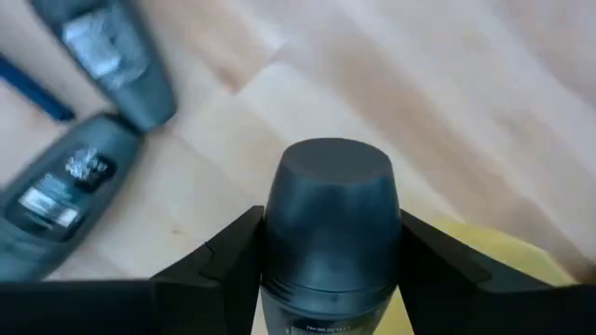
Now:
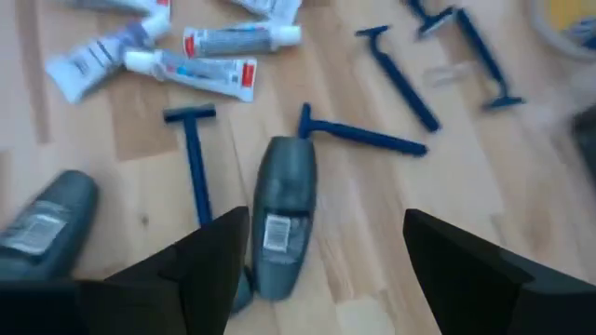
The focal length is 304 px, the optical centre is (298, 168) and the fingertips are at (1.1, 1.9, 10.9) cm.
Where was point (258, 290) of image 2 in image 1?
[135, 129]
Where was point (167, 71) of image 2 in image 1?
out of view
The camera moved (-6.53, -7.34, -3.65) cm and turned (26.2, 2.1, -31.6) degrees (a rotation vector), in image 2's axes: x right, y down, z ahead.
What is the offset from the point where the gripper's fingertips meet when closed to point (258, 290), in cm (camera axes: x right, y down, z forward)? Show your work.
Match in image 1: (135, 129)
Lens distortion: small
Without the rotation = (135, 129) rotated by (-26.2, -2.1, 31.6) degrees = (131, 179)
Disparity in x = 131 - 258 = -127 px
Pixels from centre = 131 - 298 = -167 px
Depth = (focal length * move right - pixels from centre * move ahead) / disparity = (304 * (-6.53) - (-167) * (-3.65)) / (-127) = (-1985.12 - 609.55) / (-127) = -2594.67 / (-127) = 20.4 cm
Right of the camera = (x - centre x) * depth / focal length = (258 - 298) * 20.4 / 304 = -2.7 cm
Down from the camera = (y - centre y) * depth / focal length = (290 - 168) * 20.4 / 304 = 8.2 cm
Offset = (right, down, depth) - fingertips = (-2.7, 8.2, 20.4) - (1.1, 1.9, 10.9) = (-3.8, 6.3, 9.5) cm
If I closed now, would that point be between the fingertips? no
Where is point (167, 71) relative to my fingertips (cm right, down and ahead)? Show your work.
Match in image 1: out of view, so can't triangulate
Depth ≈ 23.8 cm
Right of the camera ≈ -10.4 cm
Down from the camera ≈ -7.7 cm
Offset = (right, down, depth) - fingertips = (-10.4, -7.7, 23.8) - (1.1, 1.9, 10.9) = (-11.5, -9.6, 12.9) cm
If I closed now, would that point be between the fingertips? no
